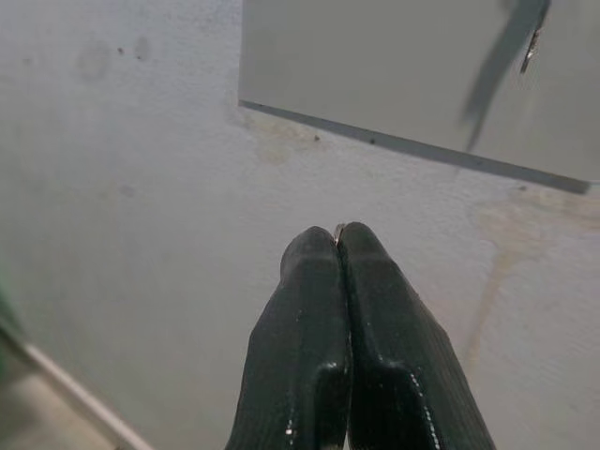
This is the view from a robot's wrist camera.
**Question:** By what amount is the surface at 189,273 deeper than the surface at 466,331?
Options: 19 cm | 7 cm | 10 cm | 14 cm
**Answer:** 19 cm

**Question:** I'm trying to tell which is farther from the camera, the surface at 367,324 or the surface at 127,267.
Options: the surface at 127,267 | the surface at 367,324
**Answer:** the surface at 127,267

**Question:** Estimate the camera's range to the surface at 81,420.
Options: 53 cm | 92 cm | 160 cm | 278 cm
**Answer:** 92 cm

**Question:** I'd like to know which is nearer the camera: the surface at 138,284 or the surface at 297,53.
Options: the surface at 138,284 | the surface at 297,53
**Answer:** the surface at 297,53

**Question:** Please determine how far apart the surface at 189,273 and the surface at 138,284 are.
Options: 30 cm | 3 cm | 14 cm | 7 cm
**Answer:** 14 cm

